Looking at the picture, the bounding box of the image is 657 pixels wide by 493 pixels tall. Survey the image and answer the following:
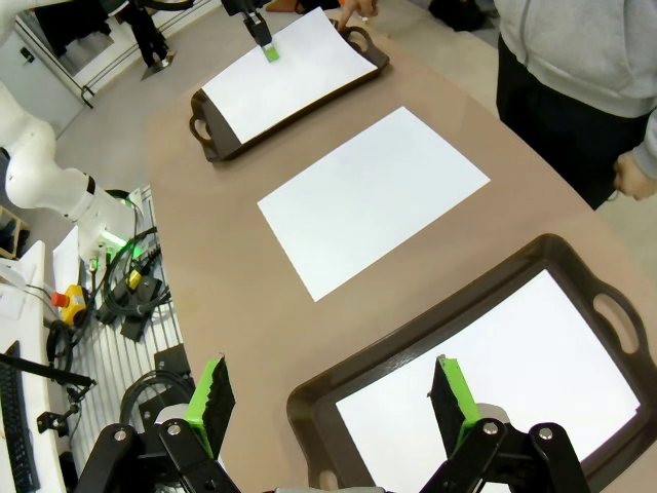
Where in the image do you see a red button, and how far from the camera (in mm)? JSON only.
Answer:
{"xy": [59, 299], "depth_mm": 730}

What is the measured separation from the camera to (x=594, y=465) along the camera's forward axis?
28.0cm

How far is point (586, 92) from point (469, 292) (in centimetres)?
38.0

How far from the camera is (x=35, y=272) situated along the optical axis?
89.3 cm

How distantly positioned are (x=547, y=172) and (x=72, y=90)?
4.46 metres

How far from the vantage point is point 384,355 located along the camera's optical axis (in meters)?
0.41

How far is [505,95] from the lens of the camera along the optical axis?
25.65 inches

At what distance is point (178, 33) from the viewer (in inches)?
129.60

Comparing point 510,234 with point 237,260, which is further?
point 237,260

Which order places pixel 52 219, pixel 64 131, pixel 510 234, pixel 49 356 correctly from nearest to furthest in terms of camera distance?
pixel 510 234
pixel 49 356
pixel 52 219
pixel 64 131

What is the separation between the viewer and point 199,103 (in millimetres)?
766

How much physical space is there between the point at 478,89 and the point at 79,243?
187.0cm

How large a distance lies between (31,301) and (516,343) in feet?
3.94

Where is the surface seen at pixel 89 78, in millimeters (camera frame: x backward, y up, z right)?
(-3169, 1967, -2679)

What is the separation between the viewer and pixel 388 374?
408 mm

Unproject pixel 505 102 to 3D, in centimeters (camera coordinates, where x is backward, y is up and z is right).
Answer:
(-66.6, 31.8, 36.4)

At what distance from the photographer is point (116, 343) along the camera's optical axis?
73.8cm

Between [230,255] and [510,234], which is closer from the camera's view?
[510,234]
